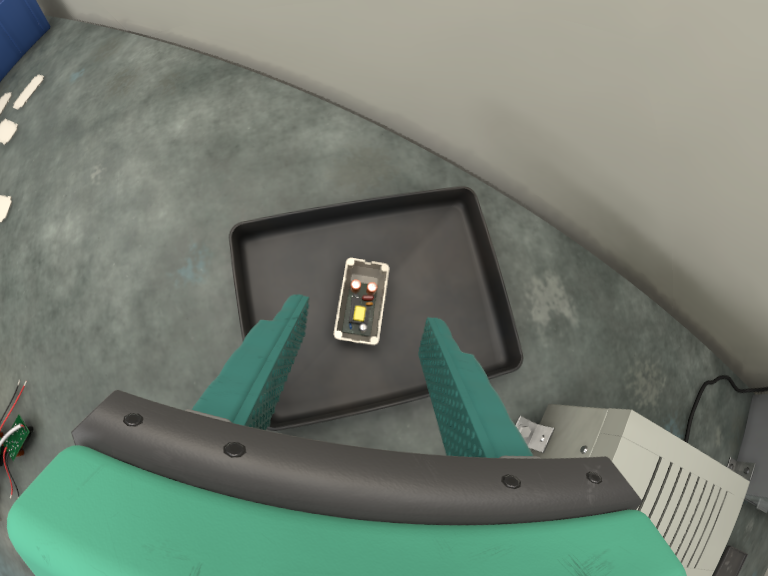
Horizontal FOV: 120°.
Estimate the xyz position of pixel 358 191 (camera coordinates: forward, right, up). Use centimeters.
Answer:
(33.8, -2.4, 9.1)

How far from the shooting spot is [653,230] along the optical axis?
0.30 metres

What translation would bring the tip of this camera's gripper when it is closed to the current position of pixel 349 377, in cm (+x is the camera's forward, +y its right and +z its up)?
(8.9, -1.8, -5.2)

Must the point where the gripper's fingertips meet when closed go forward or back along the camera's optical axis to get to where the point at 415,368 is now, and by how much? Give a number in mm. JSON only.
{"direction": "forward", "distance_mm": 98}

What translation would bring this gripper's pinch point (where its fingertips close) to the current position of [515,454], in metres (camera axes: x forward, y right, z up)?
(-0.112, 0.049, -0.027)

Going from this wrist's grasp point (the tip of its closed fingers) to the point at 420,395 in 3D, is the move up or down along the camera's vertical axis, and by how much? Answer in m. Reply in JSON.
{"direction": "down", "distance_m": 0.061}

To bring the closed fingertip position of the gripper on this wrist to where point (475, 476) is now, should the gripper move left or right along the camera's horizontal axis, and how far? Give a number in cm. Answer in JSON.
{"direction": "right", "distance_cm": 3.0}

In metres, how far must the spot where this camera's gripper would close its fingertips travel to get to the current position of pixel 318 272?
0.12

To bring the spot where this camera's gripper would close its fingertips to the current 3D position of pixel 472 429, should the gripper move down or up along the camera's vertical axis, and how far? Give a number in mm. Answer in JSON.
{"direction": "down", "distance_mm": 23}

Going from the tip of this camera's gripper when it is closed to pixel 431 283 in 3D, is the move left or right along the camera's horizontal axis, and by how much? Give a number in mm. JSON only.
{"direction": "right", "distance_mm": 53}

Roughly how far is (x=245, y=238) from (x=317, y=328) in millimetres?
103

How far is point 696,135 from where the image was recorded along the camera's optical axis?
186 mm

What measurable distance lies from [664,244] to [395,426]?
0.32 meters

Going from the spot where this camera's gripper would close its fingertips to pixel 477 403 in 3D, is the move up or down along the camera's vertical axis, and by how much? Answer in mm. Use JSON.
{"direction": "down", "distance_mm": 18}

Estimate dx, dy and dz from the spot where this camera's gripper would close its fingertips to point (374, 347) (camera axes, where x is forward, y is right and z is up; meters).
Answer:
(0.098, 0.003, -0.028)

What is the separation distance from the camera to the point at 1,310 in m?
0.26

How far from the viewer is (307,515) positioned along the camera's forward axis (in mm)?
53

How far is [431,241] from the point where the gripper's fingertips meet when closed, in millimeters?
151

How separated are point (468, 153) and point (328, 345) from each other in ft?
0.78

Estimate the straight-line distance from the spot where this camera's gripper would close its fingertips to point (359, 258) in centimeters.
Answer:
12.3
